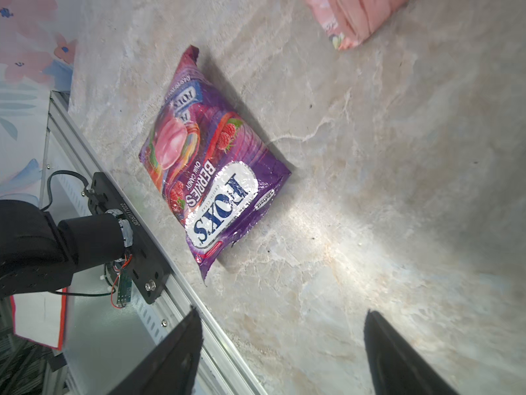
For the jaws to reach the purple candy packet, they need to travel 5.3 centimetres left, 1.9 centimetres up and 11.2 centimetres forward.
